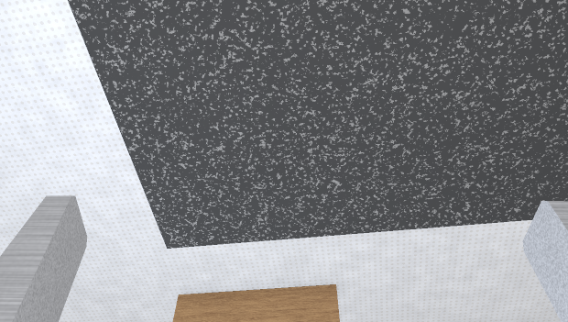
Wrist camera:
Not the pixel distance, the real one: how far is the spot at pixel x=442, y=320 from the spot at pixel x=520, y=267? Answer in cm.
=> 38.4 cm
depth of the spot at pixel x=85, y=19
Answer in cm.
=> 31.4 cm
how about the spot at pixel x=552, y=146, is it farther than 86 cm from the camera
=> nope
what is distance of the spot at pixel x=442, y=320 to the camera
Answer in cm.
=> 199.5 cm
